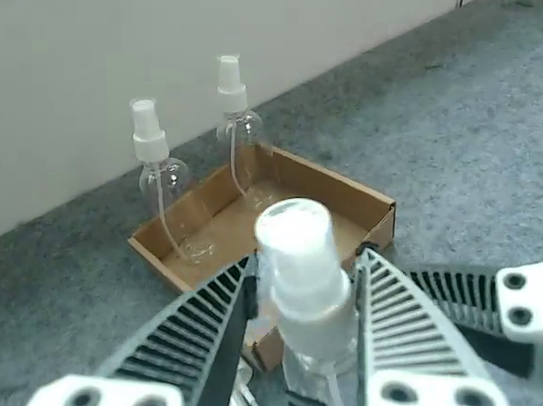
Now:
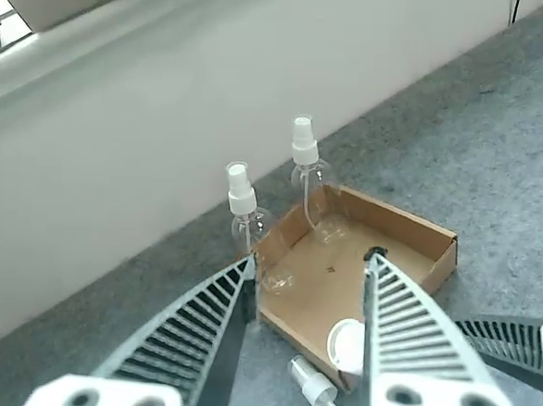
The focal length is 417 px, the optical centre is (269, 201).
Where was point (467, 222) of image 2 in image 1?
[406, 193]
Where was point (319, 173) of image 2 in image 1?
[248, 126]
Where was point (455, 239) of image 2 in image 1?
[393, 205]
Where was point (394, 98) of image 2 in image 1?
[338, 68]
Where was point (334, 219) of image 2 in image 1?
[266, 186]
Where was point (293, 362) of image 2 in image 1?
hidden
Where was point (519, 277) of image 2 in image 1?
[458, 252]
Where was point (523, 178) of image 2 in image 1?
[464, 151]
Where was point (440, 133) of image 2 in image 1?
[383, 104]
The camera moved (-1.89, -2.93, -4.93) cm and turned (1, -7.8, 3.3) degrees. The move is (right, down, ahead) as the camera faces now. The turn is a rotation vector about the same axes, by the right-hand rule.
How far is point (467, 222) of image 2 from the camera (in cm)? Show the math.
Match in image 1: (406, 193)
Lens distortion: small
With the camera's turn undone = (406, 193) rotated by (-1, 7.8, -3.3) degrees = (472, 190)
Disparity in y = 190 - 222 = -32 px
Pixels from centre = 190 - 201 = -11 px
Depth = (focal length × move down - pixels from centre × move ahead) / disparity = (417 × (-2.93) - (-11) × (-4.93)) / (-32) = (-1221.81 - 54.23) / (-32) = -1276.04 / (-32) = 39.9 cm
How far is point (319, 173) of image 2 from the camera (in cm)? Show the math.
Match in image 1: (248, 126)
Lens distortion: small
With the camera's turn undone = (248, 126) rotated by (-1, 7.8, -3.3) degrees = (301, 133)
Disparity in y = 133 - 173 = -40 px
Pixels from centre = 133 - 201 = -68 px
Depth = (focal length × move down - pixels from centre × move ahead) / disparity = (417 × (-2.93) - (-68) × (-4.93)) / (-40) = (-1221.81 - 335.24) / (-40) = -1557.05 / (-40) = 38.9 cm
